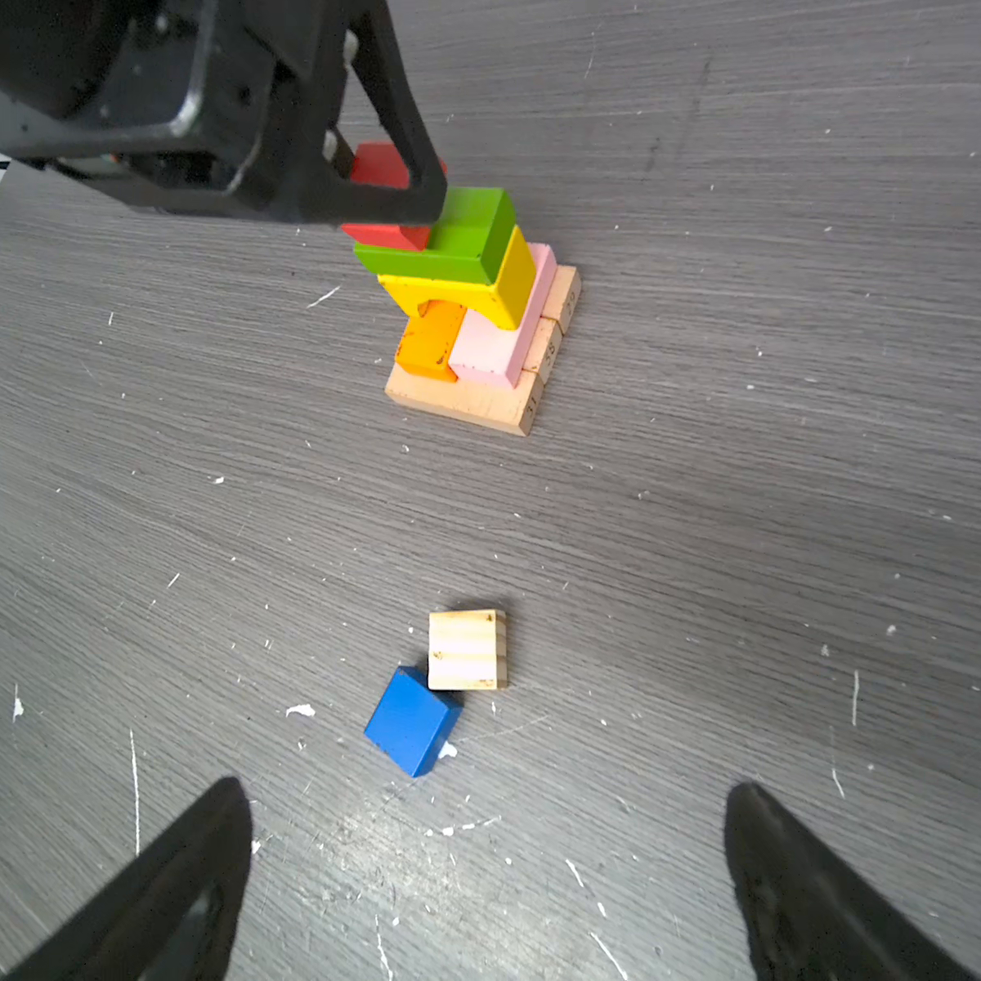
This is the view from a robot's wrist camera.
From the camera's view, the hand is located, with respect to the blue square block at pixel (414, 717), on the right.
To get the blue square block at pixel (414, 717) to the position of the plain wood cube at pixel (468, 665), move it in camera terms 0.9 inches to the right, 0.8 inches up and 0.1 inches back.
